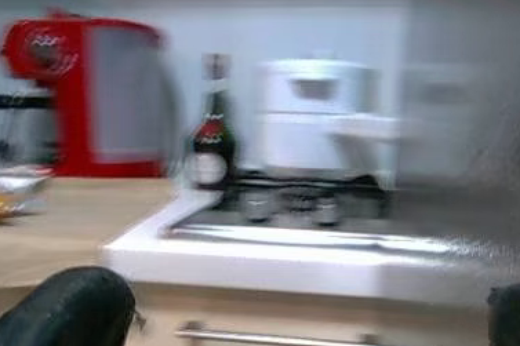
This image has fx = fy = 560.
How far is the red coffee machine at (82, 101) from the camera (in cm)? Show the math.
True size ≈ 24.2 cm
Endpoints: (80, 175), (86, 18)
Size in the image = √((86 − 80)² + (175 − 18)²) = 157 px
Depth = focal length × true size / size in the image = 560 × 24.2 / 157 = 86.3 cm
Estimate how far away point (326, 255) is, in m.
0.534
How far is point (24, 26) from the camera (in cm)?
87.3
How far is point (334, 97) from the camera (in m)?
0.814
